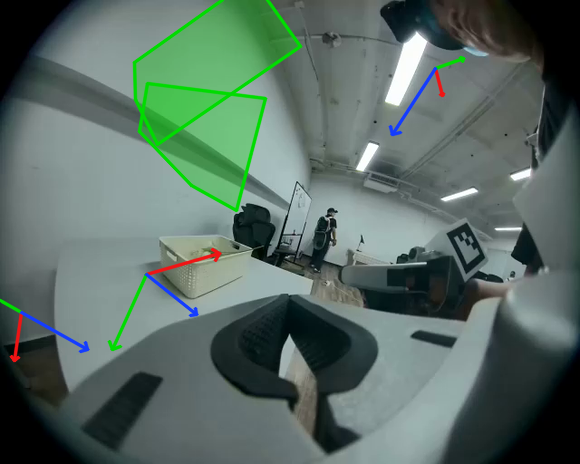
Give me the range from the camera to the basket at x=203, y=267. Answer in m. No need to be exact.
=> 0.4m
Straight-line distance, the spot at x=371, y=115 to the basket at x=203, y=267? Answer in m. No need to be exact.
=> 3.2m
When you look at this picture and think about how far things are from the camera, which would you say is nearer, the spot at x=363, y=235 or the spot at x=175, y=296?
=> the spot at x=175, y=296
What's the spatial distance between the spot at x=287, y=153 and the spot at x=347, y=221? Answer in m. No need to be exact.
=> 3.0m
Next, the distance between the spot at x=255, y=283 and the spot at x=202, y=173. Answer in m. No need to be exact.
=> 1.1m
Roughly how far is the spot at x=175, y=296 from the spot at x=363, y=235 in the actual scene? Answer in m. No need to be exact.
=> 4.7m
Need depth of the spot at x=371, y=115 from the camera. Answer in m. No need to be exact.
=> 1.9m
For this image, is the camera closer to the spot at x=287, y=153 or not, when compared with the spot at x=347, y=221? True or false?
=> true
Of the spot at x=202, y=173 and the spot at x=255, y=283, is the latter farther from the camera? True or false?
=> false
